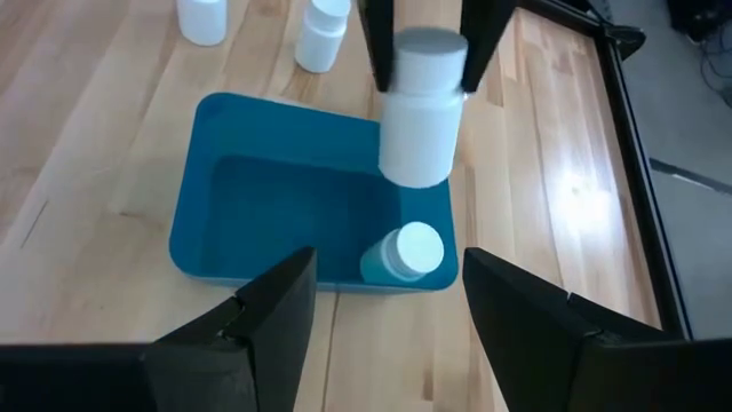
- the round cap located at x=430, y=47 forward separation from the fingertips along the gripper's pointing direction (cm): 7.3
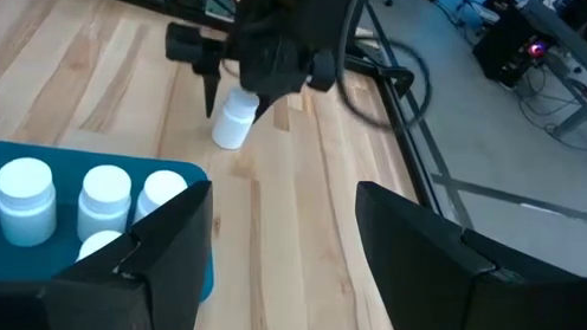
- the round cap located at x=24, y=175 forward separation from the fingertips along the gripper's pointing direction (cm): 15.8
